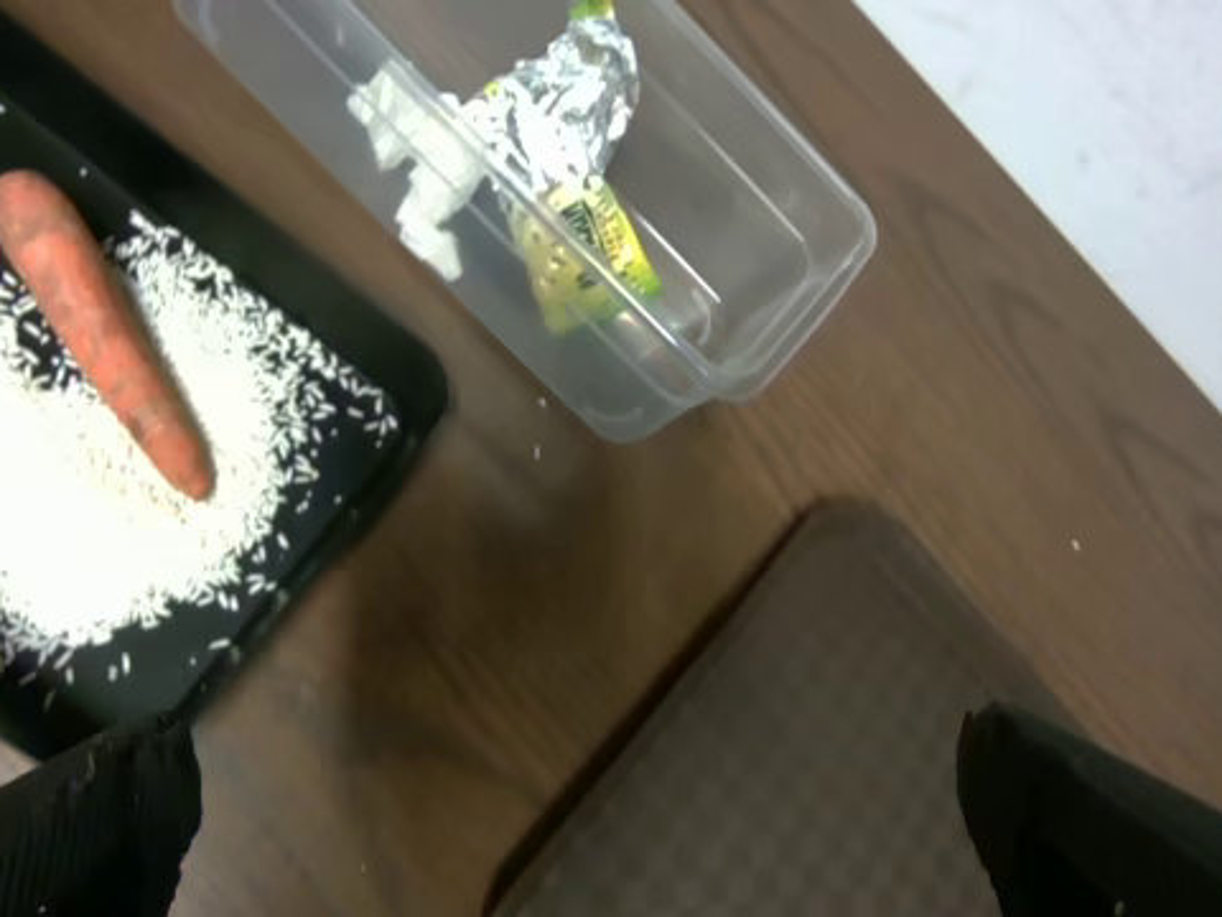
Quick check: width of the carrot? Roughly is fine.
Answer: Roughly 25 millimeters
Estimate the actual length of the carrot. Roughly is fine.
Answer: Roughly 132 millimeters
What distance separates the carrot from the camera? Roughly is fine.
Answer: Roughly 287 millimeters
